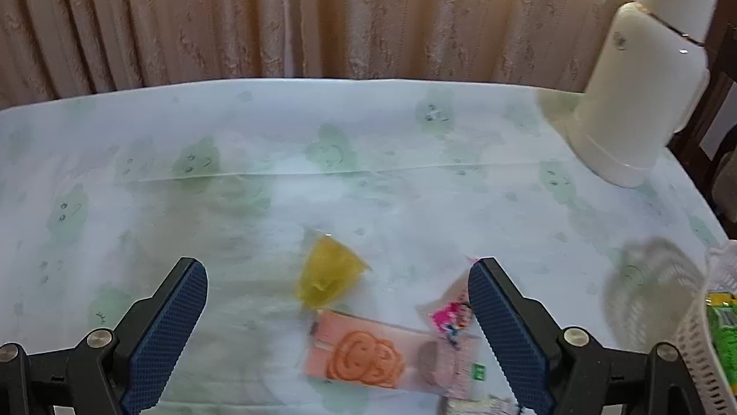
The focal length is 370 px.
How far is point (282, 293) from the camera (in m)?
0.234
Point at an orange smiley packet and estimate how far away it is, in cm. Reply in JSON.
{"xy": [360, 355], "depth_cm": 19.8}
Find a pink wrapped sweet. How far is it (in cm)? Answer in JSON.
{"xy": [449, 317], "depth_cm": 21.3}
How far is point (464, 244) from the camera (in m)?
0.268
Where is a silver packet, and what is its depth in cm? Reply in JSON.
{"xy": [482, 414], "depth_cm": 16.4}
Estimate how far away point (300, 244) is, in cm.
26.3
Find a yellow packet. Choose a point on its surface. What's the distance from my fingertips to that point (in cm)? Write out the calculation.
Where the fingertips would meet: at (337, 256), depth ≈ 13.1 cm
Yellow packet: at (328, 278), depth ≈ 22.1 cm
Forward = object depth - fingertip depth = 22.1 - 13.1 = 9.0 cm
Right of the fingertips ≈ -0.6 cm
Down from the fingertips ≈ 3.9 cm
Straight-line distance = √(forward² + right² + down²) = √(9.0² + (-0.6)² + 3.9²) = 9.8 cm
